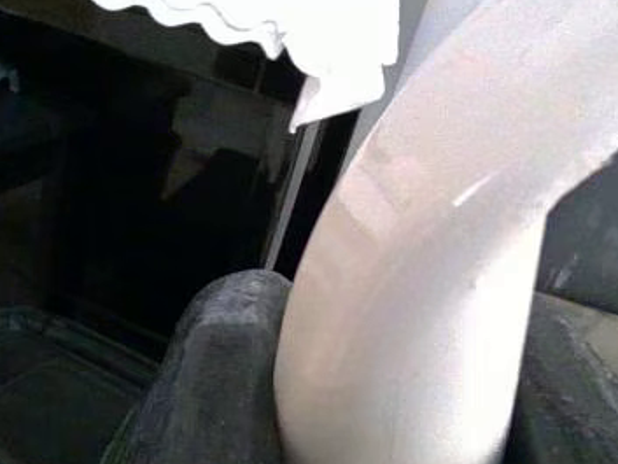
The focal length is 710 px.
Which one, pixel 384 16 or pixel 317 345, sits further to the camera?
pixel 384 16

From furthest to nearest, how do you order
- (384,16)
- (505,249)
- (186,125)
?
(186,125)
(384,16)
(505,249)

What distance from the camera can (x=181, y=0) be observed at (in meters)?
0.66

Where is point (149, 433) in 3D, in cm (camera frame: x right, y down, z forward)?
(-1.4, 1.8, 6.2)

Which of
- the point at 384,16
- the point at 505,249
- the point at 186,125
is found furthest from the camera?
the point at 186,125

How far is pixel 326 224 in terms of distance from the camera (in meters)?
0.07

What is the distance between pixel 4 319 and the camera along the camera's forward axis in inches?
33.78

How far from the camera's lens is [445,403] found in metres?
0.06

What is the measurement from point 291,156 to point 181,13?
21.1cm

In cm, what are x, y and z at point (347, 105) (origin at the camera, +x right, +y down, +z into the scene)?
(3.3, -11.2, 65.0)

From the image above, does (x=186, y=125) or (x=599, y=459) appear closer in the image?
(x=599, y=459)

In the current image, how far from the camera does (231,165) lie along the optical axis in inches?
35.52

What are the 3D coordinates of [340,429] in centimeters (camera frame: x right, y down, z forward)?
(0.3, 1.7, 6.1)

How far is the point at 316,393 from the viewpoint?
0.201 feet

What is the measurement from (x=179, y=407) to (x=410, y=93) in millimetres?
35

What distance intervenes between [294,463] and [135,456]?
14 mm

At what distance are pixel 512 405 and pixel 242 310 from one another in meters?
0.03

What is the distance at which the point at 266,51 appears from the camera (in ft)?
2.13

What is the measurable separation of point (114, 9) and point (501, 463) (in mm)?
681

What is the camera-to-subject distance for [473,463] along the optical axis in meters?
0.06

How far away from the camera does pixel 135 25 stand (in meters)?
0.68
